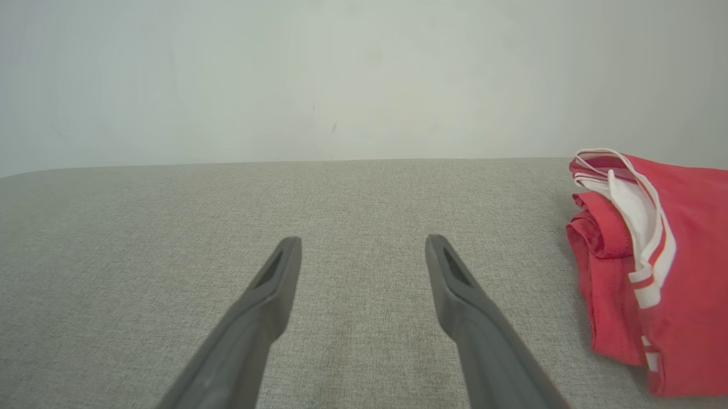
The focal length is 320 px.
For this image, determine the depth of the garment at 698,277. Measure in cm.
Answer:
Approximately 16 cm
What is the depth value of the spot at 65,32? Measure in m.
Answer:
Approximately 0.57 m
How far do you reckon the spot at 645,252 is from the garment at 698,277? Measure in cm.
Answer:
Approximately 4 cm
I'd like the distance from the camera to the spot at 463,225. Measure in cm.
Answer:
Approximately 26 cm
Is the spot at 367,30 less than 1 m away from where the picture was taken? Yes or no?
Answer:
Yes
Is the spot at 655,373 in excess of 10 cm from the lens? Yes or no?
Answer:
Yes
